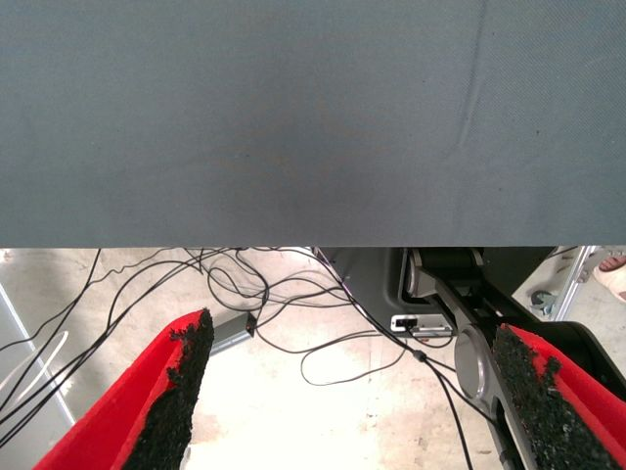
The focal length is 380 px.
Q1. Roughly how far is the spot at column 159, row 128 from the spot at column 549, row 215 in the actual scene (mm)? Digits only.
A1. 253

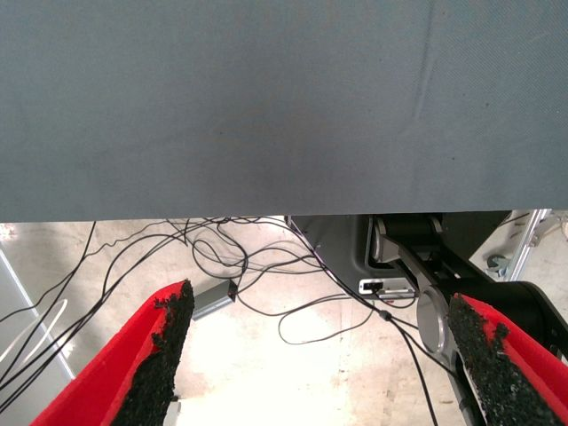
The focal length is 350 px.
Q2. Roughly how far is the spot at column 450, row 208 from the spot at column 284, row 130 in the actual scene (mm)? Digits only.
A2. 139

